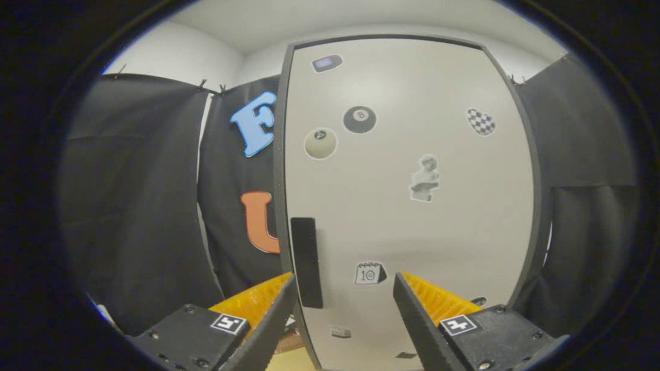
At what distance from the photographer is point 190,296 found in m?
0.68

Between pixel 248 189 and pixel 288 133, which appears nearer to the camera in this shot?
pixel 288 133

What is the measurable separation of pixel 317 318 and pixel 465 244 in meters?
0.26

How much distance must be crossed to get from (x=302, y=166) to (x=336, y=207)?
7.7 cm

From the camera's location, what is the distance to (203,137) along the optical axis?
97.3 cm

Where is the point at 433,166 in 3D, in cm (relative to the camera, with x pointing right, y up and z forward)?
(12.4, 3.0, 21.6)

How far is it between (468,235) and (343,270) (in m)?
0.17

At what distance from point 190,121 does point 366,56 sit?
3.568 feet

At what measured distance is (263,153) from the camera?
2.910 ft

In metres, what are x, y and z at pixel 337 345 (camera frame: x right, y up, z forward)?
(0.007, -0.330, 0.244)

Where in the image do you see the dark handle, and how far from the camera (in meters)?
[306, 262], 0.238 meters

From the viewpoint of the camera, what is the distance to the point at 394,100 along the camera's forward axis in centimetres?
23.2

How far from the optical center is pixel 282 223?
263 millimetres

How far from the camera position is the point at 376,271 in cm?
22.9

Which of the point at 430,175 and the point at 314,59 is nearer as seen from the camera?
the point at 430,175

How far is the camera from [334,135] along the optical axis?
0.25 metres

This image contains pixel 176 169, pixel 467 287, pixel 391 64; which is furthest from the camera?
pixel 176 169

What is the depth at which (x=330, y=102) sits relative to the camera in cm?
25.6

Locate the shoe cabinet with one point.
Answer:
[523, 161]
